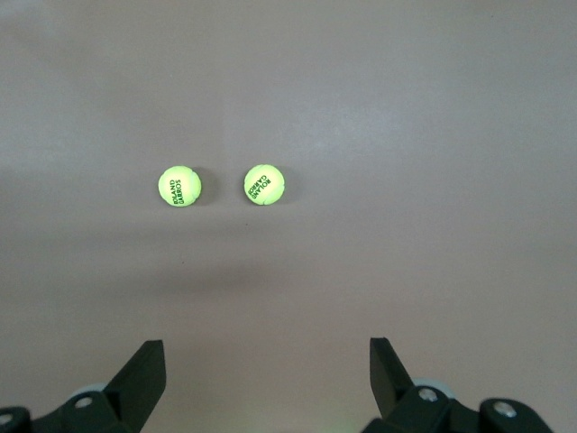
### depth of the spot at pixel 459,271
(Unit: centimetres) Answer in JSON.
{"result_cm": 65.7}

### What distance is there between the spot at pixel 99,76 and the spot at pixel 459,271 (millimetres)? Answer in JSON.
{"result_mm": 737}

